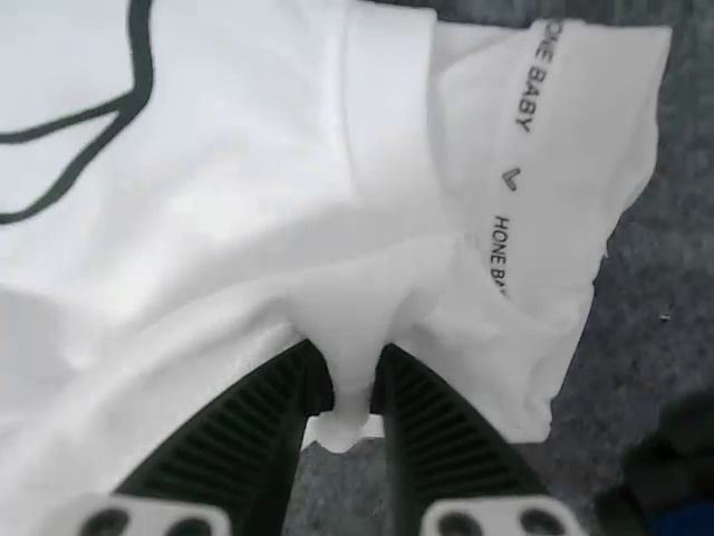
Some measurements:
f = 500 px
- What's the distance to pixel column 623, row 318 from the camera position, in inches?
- About 5.7 in
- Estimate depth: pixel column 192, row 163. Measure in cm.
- About 12.1 cm
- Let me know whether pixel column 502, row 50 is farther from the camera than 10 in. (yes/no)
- No
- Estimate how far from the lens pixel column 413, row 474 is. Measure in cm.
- About 8.7 cm
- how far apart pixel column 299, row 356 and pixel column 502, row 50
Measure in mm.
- About 87 mm
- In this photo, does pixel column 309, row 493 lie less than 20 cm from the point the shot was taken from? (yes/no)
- Yes
